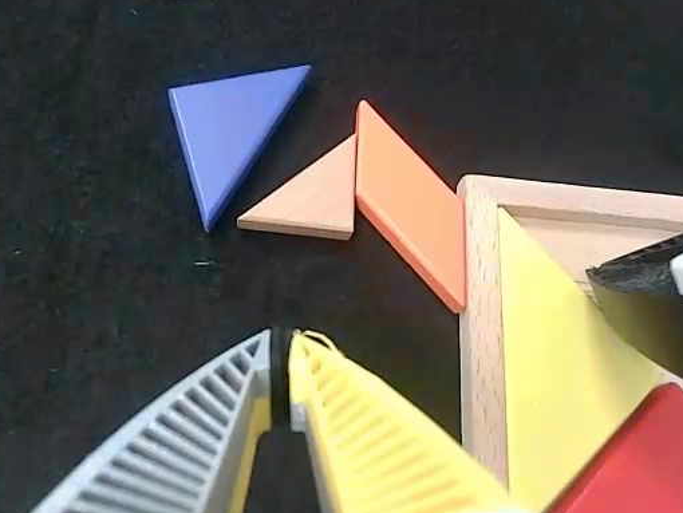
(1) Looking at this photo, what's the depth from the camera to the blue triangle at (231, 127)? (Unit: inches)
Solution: ~7.4 inches
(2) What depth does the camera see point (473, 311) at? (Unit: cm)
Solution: ~18.4 centimeters
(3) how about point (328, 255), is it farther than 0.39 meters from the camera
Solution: no
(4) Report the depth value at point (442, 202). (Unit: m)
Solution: ~0.195 meters
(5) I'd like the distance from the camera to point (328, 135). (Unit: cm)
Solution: ~20.1 centimeters
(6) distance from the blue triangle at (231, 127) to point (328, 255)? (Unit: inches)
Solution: ~2.0 inches
